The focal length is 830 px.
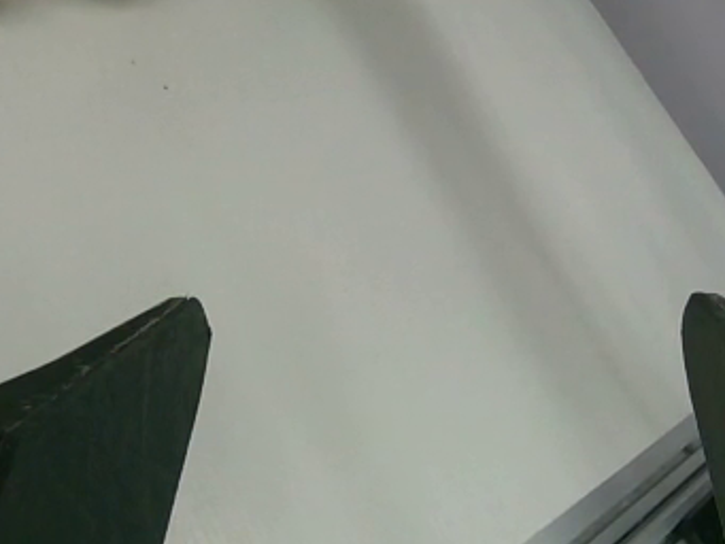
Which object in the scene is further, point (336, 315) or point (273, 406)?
point (336, 315)

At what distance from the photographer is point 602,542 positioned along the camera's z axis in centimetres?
51.6

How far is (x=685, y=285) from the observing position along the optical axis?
0.702 meters

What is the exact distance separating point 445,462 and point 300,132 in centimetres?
22.7

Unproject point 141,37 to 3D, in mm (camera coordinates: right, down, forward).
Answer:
(-135, -145, 514)

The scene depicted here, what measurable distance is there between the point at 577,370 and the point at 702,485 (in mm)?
122

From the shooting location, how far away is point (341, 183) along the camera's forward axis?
1.785ft

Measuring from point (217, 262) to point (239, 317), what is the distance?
1.33 inches

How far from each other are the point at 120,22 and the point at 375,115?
18.2 cm

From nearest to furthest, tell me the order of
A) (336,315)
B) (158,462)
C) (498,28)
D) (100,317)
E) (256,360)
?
1. (158,462)
2. (100,317)
3. (256,360)
4. (336,315)
5. (498,28)

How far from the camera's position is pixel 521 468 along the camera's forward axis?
510 mm

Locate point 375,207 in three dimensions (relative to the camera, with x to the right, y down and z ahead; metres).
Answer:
(0.009, -0.043, 0.550)

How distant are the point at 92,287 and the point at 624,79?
1.989ft

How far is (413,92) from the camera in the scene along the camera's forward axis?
2.060 feet

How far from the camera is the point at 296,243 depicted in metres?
0.501

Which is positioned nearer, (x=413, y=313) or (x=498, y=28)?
(x=413, y=313)

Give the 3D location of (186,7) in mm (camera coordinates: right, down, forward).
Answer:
(-116, -174, 546)

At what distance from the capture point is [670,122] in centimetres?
84.8

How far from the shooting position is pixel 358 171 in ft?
1.827

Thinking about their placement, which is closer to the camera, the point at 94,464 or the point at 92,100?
the point at 94,464

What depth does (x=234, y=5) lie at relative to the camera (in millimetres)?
572

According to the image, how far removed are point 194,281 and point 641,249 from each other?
1.330 feet

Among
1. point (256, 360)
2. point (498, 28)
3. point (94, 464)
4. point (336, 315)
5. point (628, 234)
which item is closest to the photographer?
point (94, 464)
